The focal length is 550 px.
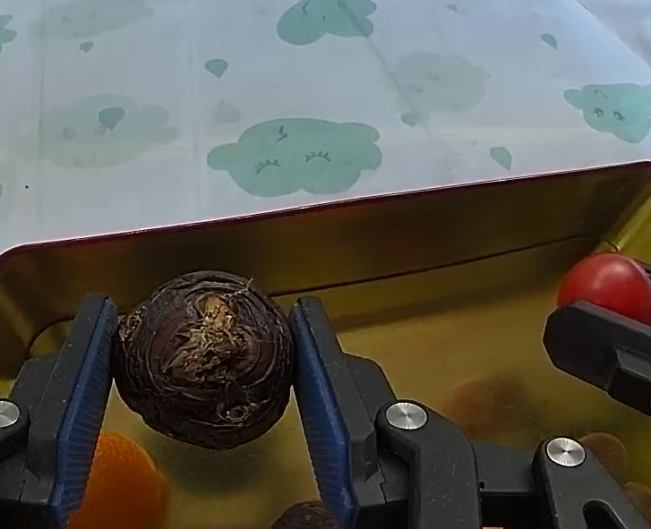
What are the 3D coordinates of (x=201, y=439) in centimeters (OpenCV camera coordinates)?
(-2.4, 3.6, 10.6)

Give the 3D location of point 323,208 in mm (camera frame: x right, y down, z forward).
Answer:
(0, -15, 149)

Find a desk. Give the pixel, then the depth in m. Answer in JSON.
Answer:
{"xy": [287, 63], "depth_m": 0.256}

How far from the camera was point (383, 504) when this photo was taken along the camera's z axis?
0.250 feet

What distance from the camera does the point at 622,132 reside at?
0.875 feet

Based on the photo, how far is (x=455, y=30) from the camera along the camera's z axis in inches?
11.45

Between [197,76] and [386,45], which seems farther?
[386,45]

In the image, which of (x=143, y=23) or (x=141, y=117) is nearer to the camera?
(x=141, y=117)

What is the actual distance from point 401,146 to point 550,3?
7.63 inches

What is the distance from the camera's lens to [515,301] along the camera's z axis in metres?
0.20

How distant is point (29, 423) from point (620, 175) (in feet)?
0.63

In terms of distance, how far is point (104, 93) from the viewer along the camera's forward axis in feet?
0.75

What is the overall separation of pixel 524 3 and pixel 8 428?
0.36 meters

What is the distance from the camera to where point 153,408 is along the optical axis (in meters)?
0.10

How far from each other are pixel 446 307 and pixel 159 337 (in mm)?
120

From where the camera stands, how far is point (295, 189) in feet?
0.71

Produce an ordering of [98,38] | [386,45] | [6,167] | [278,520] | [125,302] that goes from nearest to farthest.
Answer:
1. [278,520]
2. [125,302]
3. [6,167]
4. [98,38]
5. [386,45]

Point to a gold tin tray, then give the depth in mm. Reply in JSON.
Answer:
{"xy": [377, 251], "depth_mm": 178}

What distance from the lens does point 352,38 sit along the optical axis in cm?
27.3
